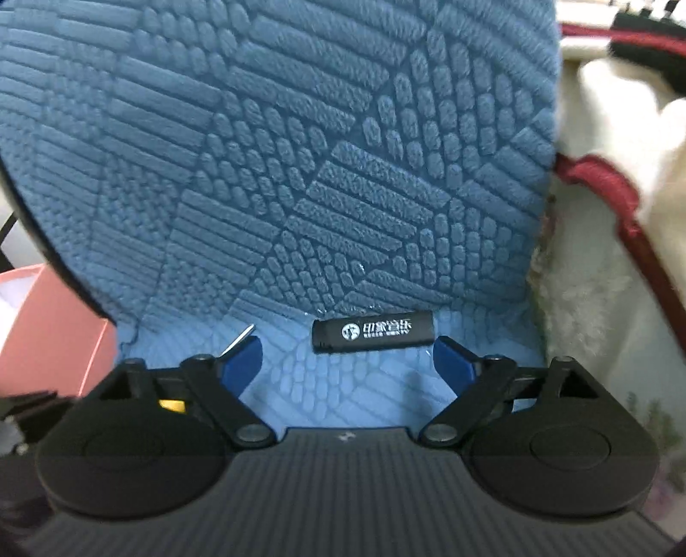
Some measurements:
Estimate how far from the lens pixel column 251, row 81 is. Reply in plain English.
Pixel column 251, row 81 sits about 11 cm away.
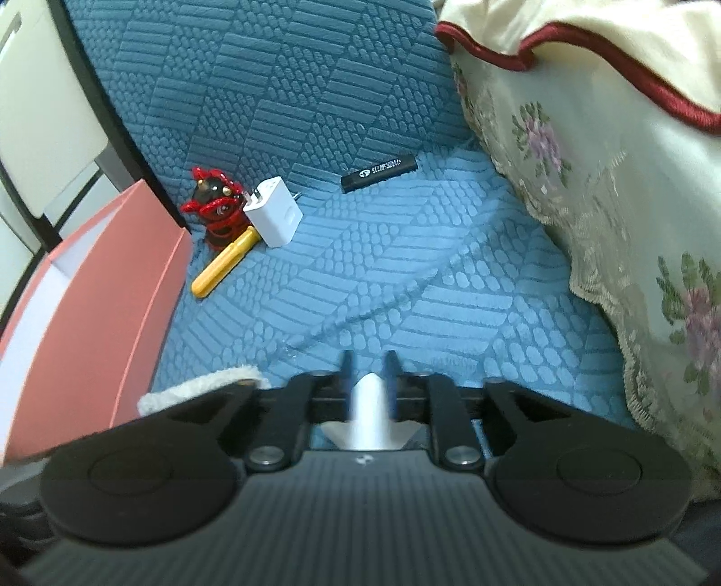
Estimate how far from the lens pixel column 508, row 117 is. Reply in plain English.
Pixel column 508, row 117 sits about 22 cm away.
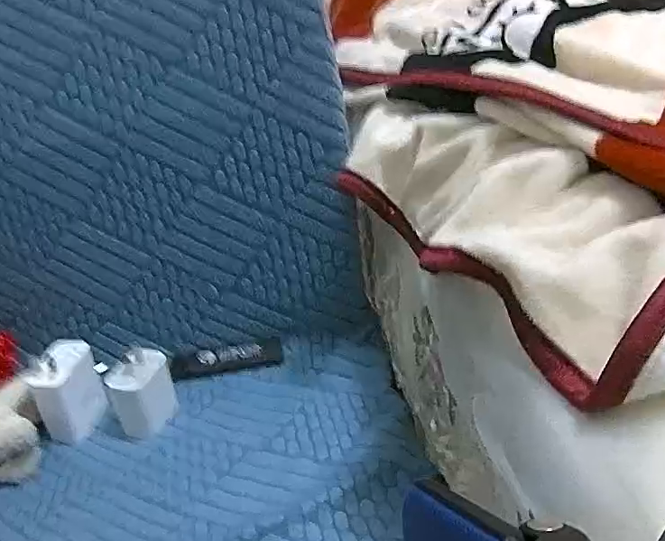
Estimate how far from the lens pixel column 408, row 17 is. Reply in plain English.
Pixel column 408, row 17 sits about 51 cm away.
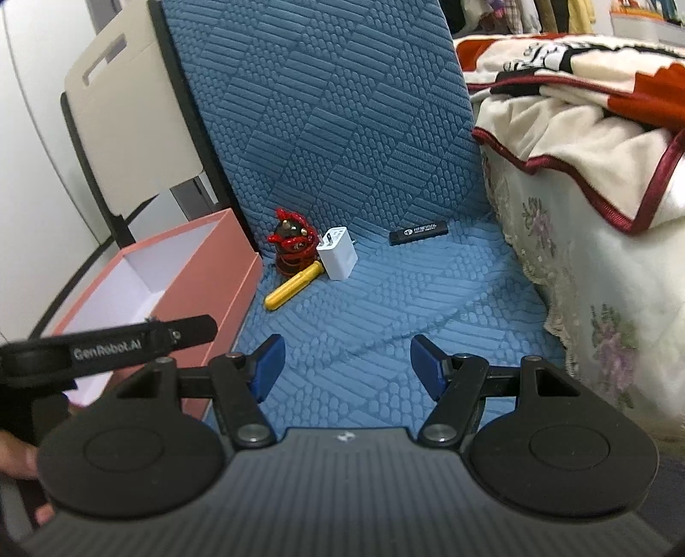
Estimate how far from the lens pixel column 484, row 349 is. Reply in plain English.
Pixel column 484, row 349 sits about 26 cm away.
